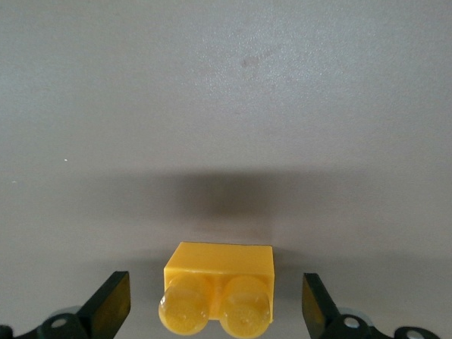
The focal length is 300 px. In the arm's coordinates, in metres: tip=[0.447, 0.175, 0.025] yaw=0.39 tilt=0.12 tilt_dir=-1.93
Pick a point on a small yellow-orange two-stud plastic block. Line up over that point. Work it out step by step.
Small yellow-orange two-stud plastic block: pixel (222, 282)
Spot straight below the gripper: (217, 279)
Offset right in the picture ≈ 0.003 m
Offset up in the picture ≈ 0.001 m
Picture right, in the arm's axes = (cos(yaw), sin(yaw)) = (cos(0.39), sin(0.39)) = (0.925, 0.380)
Picture up, in the arm's axes = (-sin(yaw), cos(yaw)) = (-0.380, 0.925)
Move = offset right · picture right + offset up · picture up = 0.003 · (0.925, 0.380) + 0.001 · (-0.380, 0.925) = (0.002, 0.002) m
New position = tip + move = (0.447, 0.175) + (0.002, 0.002) = (0.449, 0.177) m
Distance to move = √(0.002² + 0.002²) = 0.003 m
Lined up already (within 0.02 m)? 0.003 < 0.02, so yes
